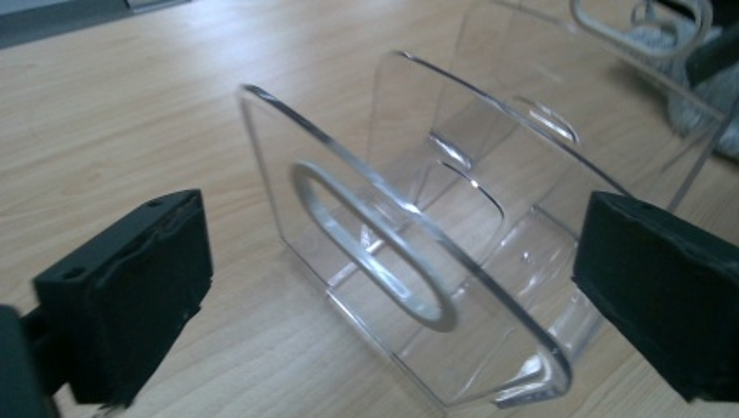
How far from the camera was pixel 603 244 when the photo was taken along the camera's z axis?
8.5 centimetres

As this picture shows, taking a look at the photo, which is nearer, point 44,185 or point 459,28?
point 44,185

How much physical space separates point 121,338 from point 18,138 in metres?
0.344

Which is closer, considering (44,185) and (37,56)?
(44,185)

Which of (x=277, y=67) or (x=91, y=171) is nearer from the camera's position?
(x=91, y=171)

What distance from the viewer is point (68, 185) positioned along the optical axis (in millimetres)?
278

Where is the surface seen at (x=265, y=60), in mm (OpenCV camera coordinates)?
(-100, -144, 365)

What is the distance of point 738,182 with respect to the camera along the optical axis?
310mm

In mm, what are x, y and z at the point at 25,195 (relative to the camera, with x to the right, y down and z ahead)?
(-249, -10, 271)

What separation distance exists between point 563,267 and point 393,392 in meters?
0.144

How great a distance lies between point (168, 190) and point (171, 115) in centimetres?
7.9

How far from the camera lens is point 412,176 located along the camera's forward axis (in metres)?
0.298

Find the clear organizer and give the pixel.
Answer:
(410, 253)

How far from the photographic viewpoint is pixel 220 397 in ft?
0.680

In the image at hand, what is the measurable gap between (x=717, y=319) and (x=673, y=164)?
0.328 meters

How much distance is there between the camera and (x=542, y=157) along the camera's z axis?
315mm

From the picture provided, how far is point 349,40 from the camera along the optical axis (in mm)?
389

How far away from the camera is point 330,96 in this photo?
34.2 centimetres
